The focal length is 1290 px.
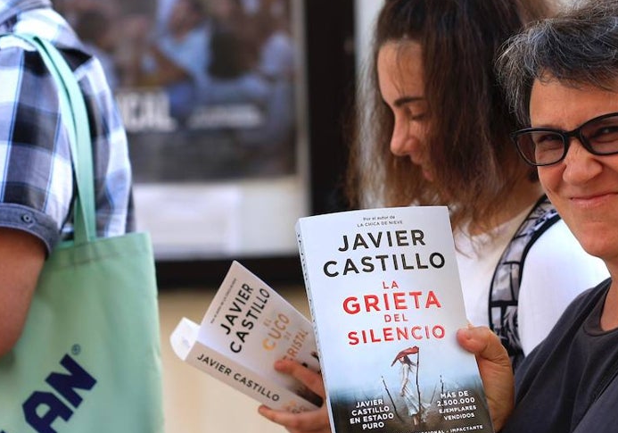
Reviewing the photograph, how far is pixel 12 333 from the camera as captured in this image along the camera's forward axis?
2.11 meters

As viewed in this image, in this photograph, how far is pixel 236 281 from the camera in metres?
1.99

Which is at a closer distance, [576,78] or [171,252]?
[576,78]

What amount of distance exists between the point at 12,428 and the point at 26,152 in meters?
0.46

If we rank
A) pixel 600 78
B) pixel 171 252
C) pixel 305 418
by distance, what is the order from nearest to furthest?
pixel 600 78 → pixel 305 418 → pixel 171 252

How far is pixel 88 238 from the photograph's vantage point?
2.23 metres

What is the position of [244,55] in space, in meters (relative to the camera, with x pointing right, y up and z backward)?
(-0.23, 0.59, -4.73)

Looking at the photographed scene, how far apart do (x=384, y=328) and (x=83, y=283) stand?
26.1 inches

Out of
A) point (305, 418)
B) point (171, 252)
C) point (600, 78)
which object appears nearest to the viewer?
point (600, 78)

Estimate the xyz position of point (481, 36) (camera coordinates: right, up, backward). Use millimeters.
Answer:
(287, 300, -2156)

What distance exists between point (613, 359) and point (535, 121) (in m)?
0.33

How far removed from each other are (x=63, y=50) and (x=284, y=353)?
0.75 meters

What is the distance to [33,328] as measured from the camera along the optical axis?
2.18 m

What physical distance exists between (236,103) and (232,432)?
1.21m

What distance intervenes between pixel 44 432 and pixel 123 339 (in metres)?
0.20

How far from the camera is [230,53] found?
4715 mm

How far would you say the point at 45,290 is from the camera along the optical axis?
220cm

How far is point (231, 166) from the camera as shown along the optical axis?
473 cm

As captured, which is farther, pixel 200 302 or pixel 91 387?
pixel 200 302

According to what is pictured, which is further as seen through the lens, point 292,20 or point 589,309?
point 292,20

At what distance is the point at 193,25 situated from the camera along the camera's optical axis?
4707 millimetres

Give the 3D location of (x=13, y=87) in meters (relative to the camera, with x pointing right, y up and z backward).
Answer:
(-0.51, 0.22, -2.22)

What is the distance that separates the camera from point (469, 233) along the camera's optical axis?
2.14 m
